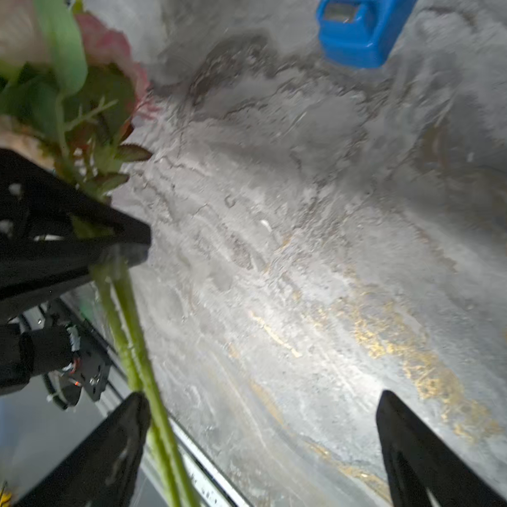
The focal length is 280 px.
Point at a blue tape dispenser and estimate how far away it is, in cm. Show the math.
Position in the image: (361, 27)
Edges: (319, 34), (399, 34)
Size in the image = 399 - 319 = 80 px
Actual size ≈ 5.8 cm
Depth = focal length * actual size / size in the image = 280 * 5.8 / 80 = 20.3 cm
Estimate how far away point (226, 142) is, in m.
0.296
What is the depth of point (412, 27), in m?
0.205
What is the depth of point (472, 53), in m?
0.185
